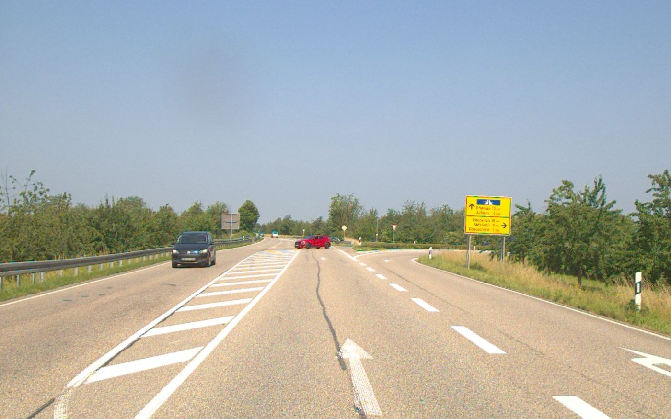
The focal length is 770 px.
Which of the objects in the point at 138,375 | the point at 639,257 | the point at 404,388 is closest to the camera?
the point at 404,388

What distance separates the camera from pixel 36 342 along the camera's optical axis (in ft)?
37.7

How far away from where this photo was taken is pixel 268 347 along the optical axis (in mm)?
10991

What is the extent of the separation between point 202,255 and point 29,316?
2104cm

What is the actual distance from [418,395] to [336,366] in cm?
177

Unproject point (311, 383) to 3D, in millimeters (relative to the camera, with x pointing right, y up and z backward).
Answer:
(-260, -1795, -8323)

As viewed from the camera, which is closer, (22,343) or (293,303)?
(22,343)

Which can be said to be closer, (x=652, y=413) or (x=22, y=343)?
(x=652, y=413)

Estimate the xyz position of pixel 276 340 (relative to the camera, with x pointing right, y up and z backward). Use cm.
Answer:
(-89, -190, -1166)

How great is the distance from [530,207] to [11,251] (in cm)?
3628

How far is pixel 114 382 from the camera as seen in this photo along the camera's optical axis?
27.0 ft

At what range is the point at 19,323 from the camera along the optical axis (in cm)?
1406

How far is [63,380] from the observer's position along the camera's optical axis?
833 centimetres

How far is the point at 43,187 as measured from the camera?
40.1m

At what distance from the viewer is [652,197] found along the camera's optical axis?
37.7 meters

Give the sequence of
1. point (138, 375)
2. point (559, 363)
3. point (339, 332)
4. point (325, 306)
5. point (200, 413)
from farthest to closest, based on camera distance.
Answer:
point (325, 306) > point (339, 332) > point (559, 363) > point (138, 375) > point (200, 413)

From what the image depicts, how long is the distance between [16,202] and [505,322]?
3050cm

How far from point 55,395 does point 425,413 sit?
3.60m

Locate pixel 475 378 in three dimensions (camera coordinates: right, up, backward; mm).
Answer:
(1612, -1852, -8836)

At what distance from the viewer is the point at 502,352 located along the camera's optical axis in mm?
10917

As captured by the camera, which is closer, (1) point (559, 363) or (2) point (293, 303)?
(1) point (559, 363)

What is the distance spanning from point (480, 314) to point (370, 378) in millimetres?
8716

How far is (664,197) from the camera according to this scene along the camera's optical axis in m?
37.4
